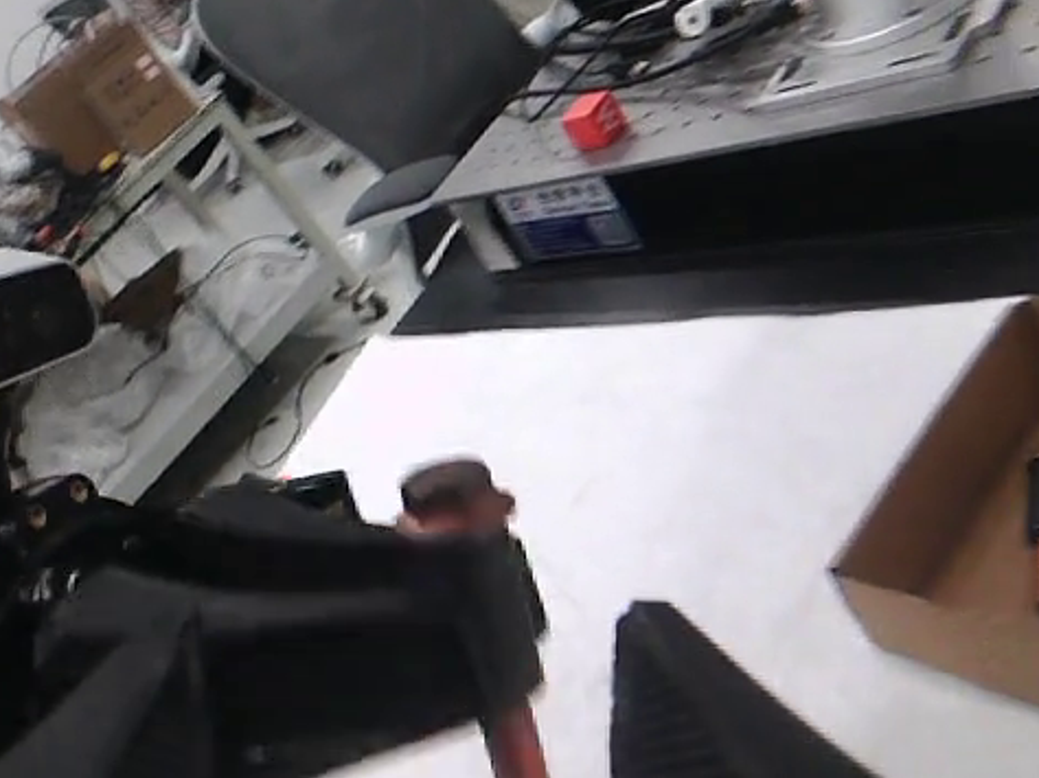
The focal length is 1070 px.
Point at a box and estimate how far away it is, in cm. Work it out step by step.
Pixel: (101, 99)
Edge pixels: (48, 147), (157, 59)
Apparent span = sqrt((157 - 48)^2 + (147 - 59)^2) = 140 px
Real span ≈ 30.8 cm
Depth = focal length * real span / apparent span = 1070 * 30.8 / 140 = 235.4 cm
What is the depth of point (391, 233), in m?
1.590
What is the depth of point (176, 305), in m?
2.914
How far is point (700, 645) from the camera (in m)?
0.110
